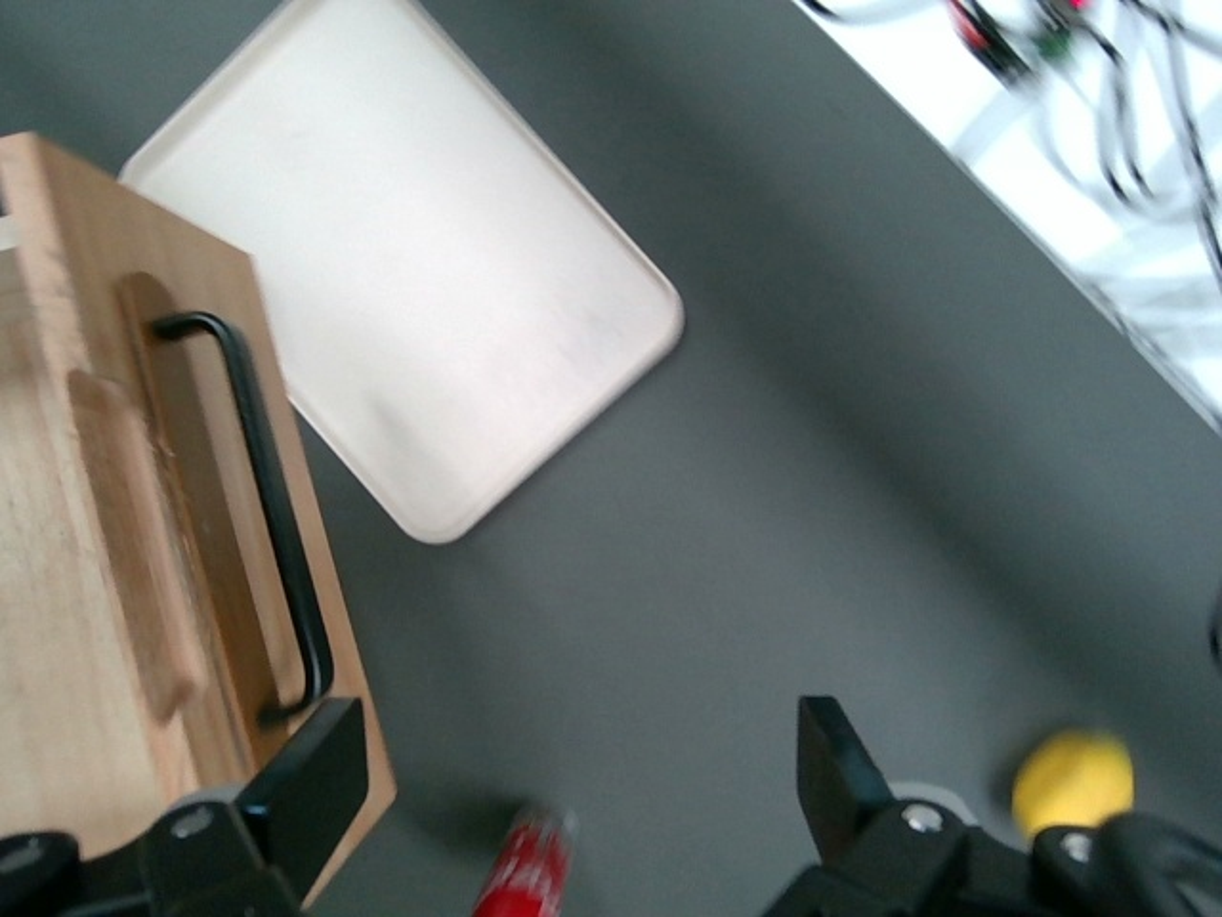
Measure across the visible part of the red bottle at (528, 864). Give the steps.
Physical size ≈ 4.9 cm
Edges: (497, 858), (568, 872)
Size in pixels = √((568 − 497)² + (872 − 858)²) = 72 px
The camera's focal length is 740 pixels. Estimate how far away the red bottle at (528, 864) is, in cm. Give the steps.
Depth = focal length × physical size ÷ size in pixels = 740 × 4.9 ÷ 72 = 50.4 cm
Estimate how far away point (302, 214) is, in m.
0.56
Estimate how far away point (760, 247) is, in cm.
53.8
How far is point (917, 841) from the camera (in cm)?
9.1
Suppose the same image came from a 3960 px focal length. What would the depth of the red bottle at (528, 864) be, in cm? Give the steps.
Depth = focal length × physical size ÷ size in pixels = 3960 × 4.9 ÷ 72 = 269.5 cm
